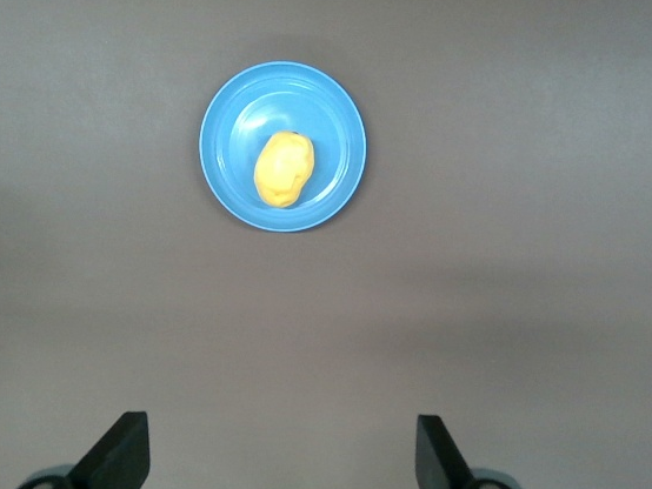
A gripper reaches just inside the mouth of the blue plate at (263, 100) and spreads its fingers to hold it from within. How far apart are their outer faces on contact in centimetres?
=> 19 cm
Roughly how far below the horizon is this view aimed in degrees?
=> 80 deg
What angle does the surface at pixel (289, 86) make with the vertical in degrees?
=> 76 deg
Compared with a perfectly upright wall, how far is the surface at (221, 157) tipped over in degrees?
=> 71 deg
